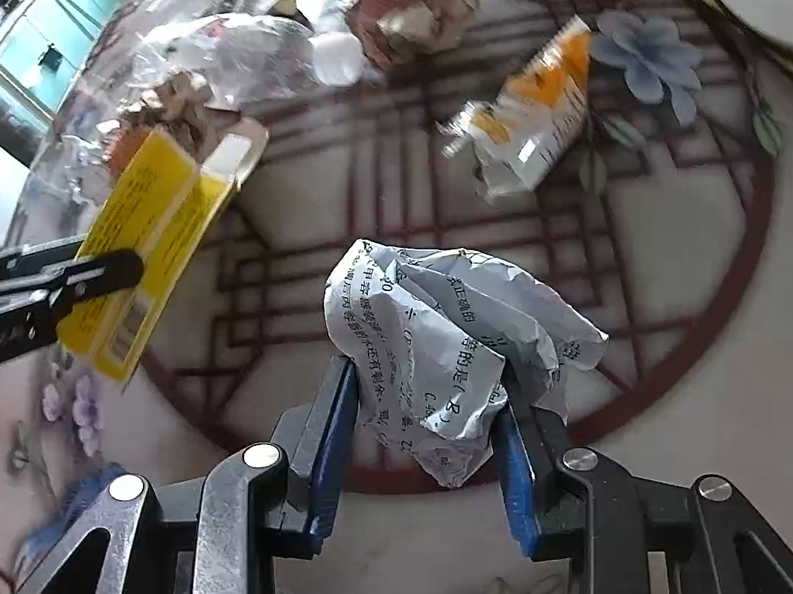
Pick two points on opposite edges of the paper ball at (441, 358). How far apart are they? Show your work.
Physical size ≈ 5.5 cm
Edge pixels: (383, 445), (507, 261)
Size in the image = √((507 - 383)² + (445 - 261)²) = 222 px
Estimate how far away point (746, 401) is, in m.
0.141
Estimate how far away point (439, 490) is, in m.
0.162
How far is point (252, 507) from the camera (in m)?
0.062
